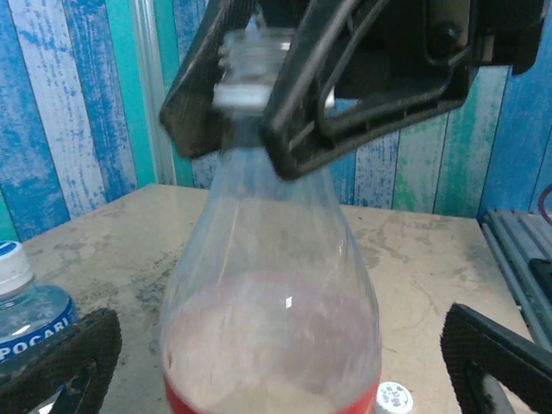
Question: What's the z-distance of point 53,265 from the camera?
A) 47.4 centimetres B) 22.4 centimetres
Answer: A

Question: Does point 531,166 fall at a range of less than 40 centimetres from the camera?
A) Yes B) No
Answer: B

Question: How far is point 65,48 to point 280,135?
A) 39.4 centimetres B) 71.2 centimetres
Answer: B

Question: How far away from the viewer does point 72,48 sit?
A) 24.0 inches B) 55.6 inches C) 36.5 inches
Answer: A

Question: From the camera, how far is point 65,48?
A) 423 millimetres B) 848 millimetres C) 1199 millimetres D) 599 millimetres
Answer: D

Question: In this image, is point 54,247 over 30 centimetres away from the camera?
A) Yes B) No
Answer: A

